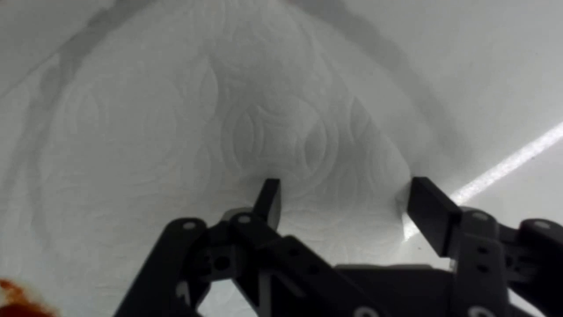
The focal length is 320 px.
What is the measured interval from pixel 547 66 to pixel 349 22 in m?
0.103

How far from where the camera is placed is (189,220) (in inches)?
4.55

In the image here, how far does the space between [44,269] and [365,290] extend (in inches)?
6.32

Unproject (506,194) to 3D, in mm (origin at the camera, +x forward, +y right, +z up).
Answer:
(169, 116, -18)

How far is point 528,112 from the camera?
165 millimetres

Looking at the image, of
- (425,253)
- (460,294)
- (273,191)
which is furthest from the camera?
(425,253)

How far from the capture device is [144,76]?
153 millimetres

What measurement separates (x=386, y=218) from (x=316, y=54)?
90 millimetres

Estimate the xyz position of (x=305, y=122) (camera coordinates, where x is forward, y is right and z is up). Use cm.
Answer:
(16.0, 1.1, 1.8)

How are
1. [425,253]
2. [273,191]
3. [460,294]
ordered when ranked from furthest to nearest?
[425,253]
[273,191]
[460,294]

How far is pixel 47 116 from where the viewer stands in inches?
6.02

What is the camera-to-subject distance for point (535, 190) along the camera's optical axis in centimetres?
16.9

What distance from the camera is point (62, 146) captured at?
0.508 feet

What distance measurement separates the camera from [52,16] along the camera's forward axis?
0.488 feet

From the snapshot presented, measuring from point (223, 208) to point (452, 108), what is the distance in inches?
4.95

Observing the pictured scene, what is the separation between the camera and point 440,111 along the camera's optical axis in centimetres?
16.3

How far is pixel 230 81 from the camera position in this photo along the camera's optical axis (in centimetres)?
15.6

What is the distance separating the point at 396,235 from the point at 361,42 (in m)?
0.099

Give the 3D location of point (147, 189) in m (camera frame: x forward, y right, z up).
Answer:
(0.159, -0.067, -0.015)

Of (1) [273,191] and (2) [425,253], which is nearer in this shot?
(1) [273,191]

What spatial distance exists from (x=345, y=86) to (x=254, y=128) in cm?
4.9

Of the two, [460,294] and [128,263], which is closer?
[460,294]

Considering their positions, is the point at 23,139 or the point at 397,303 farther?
the point at 23,139
